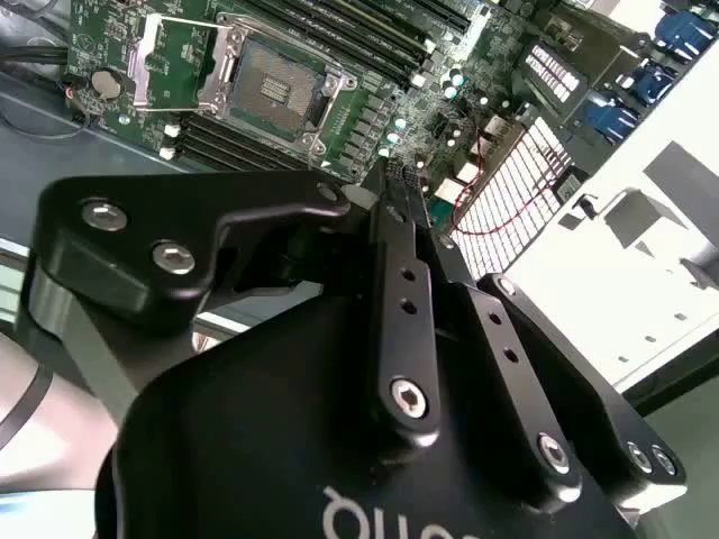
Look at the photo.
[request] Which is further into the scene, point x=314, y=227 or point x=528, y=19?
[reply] point x=528, y=19
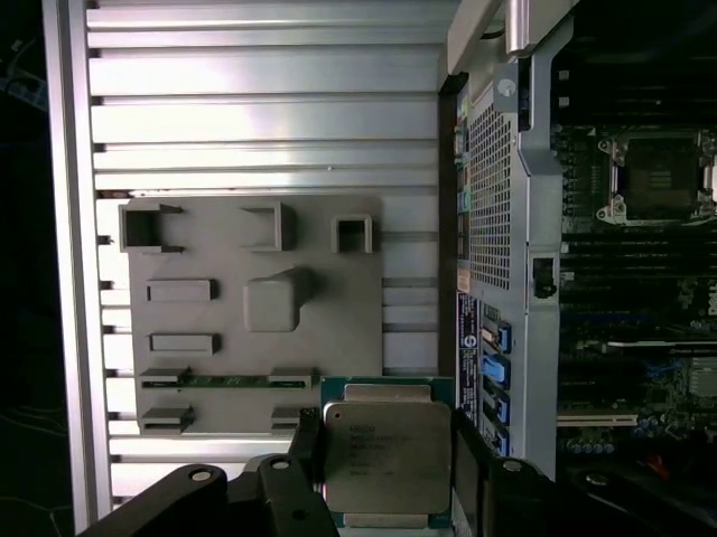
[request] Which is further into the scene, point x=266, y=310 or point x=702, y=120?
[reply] point x=702, y=120
